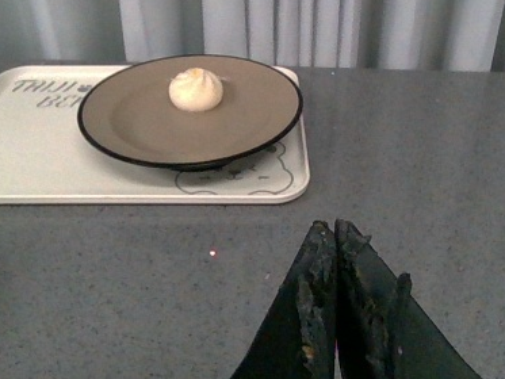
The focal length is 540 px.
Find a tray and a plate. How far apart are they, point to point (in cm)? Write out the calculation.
Tray: at (18, 148), depth ≈ 56.2 cm
Plate: at (129, 118), depth ≈ 56.5 cm
Offset in the image plane ≈ 12.0 cm
Depth offset = 56.5 − 56.2 = 0.3 cm
Total distance = √(offset in the image plane² + depth offset²) = √(12.0² + 0.3²) = 12.0 cm
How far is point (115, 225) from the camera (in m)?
0.46
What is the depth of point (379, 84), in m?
0.72
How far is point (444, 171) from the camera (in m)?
0.54
